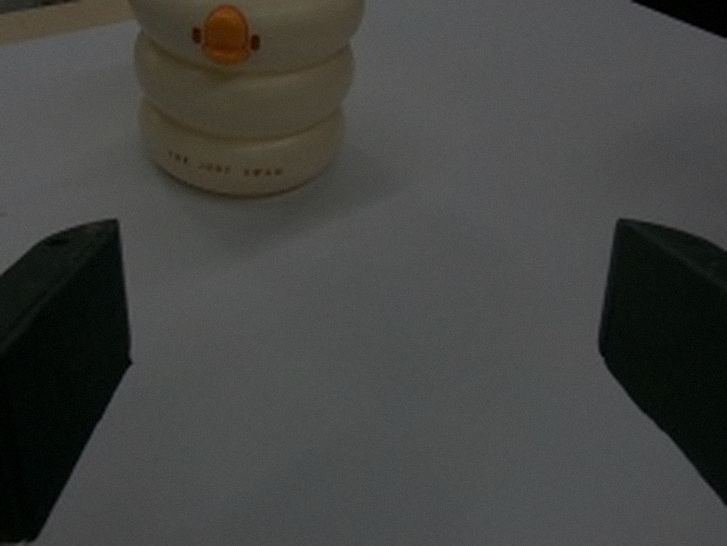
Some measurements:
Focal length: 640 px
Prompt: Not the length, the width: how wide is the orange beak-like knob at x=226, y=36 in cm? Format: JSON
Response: {"answer_cm": 2.0}

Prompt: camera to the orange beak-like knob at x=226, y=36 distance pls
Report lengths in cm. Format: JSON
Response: {"answer_cm": 23.8}

